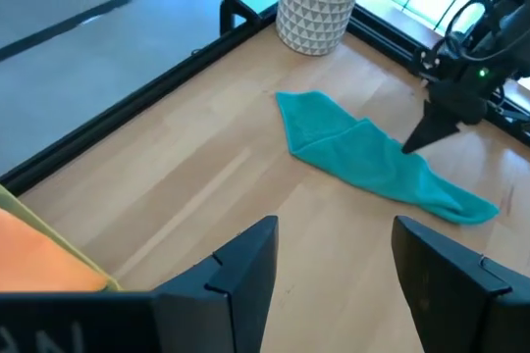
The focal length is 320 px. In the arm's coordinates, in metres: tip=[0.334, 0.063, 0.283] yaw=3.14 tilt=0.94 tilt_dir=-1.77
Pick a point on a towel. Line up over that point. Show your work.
Towel: pixel (371, 156)
Spot straight below the gripper: (248, 336)
Offset right in the image ≈ 0.164 m
Offset up in the image ≈ 0.256 m
Image right, in the arm's axes = (cos(yaw), sin(yaw)) = (cos(3.14), sin(3.14)) = (-1.000, 0.002)
Image up, in the arm's axes = (-sin(yaw), cos(yaw)) = (-0.002, -1.000)
Move = offset right × image right + offset up × image up = 0.164 × (-1.000, 0.002) + 0.256 × (-0.002, -1.000) = (-0.165, -0.256) m
New position = tip + move = (0.334, 0.063) + (-0.165, -0.256) = (0.169, -0.193) m
Distance to move = √((-0.165)² + (-0.256)²) = 0.305 m
Lined up before moving (within 0.02 m)? 0.305 ≥ 0.02, so no
